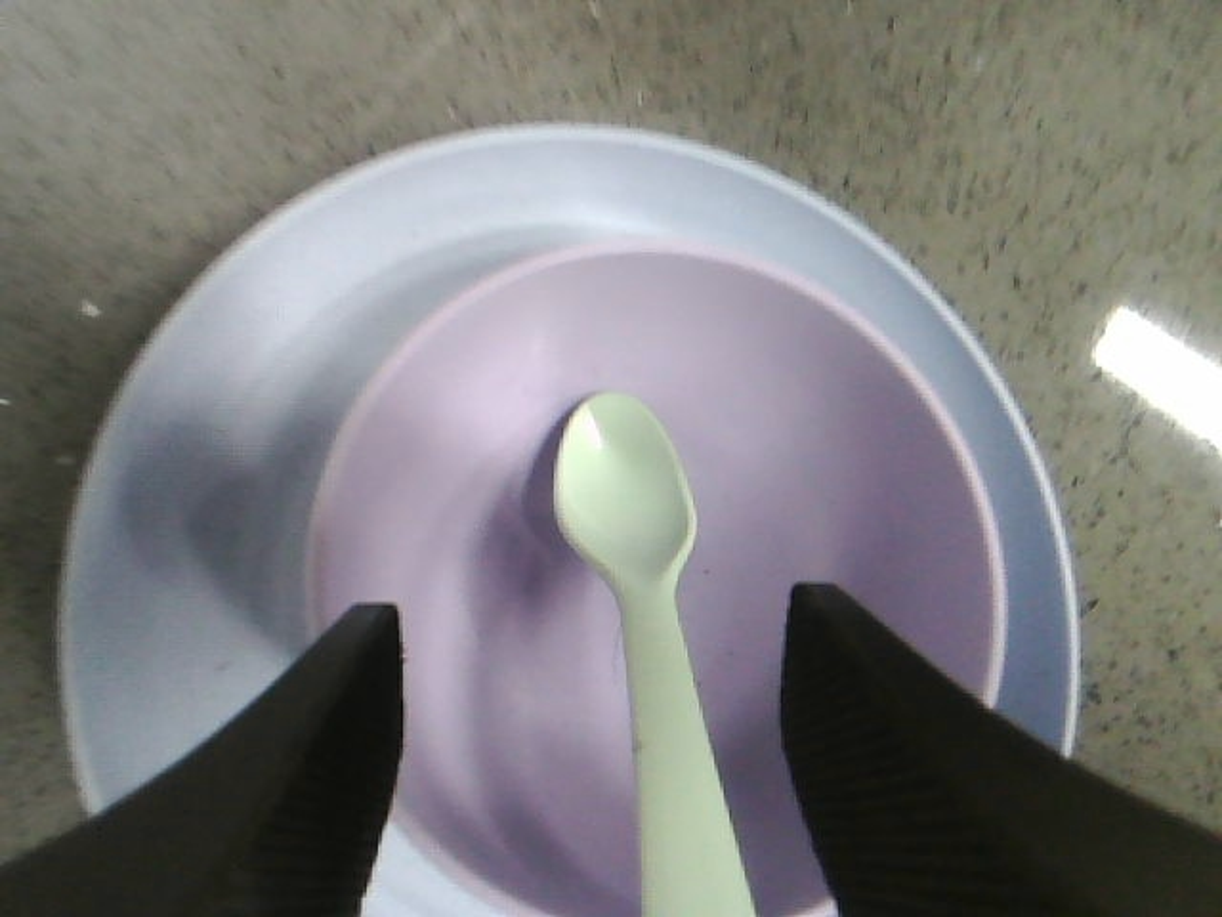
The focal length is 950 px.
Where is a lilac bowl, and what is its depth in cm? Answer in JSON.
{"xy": [829, 463], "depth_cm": 22.0}
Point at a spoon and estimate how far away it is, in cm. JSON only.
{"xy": [625, 511], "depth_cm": 21.9}
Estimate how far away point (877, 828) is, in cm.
9.1
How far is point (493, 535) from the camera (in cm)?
22.7
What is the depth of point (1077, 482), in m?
0.27
